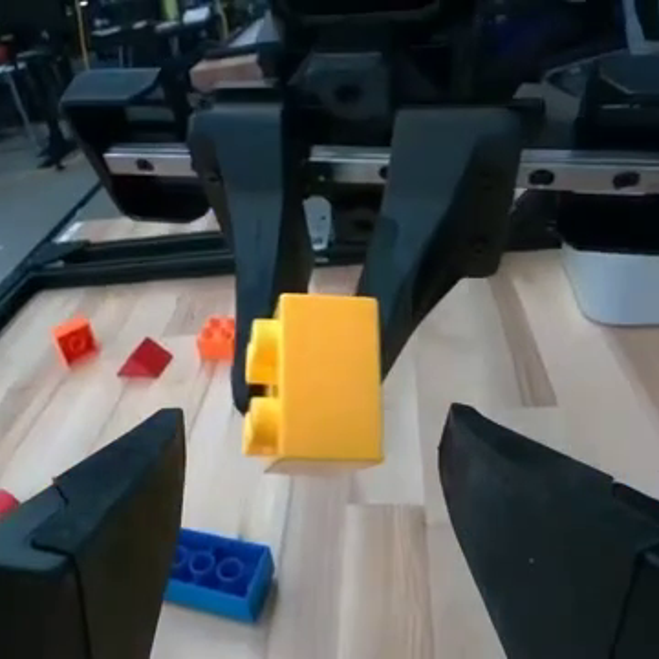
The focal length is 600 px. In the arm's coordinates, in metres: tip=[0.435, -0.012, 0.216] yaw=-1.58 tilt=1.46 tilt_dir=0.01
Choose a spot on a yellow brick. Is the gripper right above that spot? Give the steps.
Yellow brick: at (317, 378)
Spot straight below the gripper: (309, 438)
Gap right in the image ≈ 0.003 m
Gap up in the image ≈ 0.005 m
Image right, in the arm's axes = (cos(yaw), sin(yaw)) = (cos(-1.58), sin(-1.58)) = (-0.009, -1.000)
Image up, in the arm's axes = (-sin(yaw), cos(yaw)) = (1.000, -0.009)
Move = gap right × image right + gap up × image up = 0.003 × (-0.009, -1.000) + 0.005 × (1.000, -0.009) = (0.005, -0.003) m
Goal = tip + move = (0.435, -0.012) + (0.005, -0.003) = (0.440, -0.015) m
Length of the move = √(0.005² + (-0.003)²) = 0.006 m
Lined up (within 0.02 m)? 0.006 < 0.02, so yes
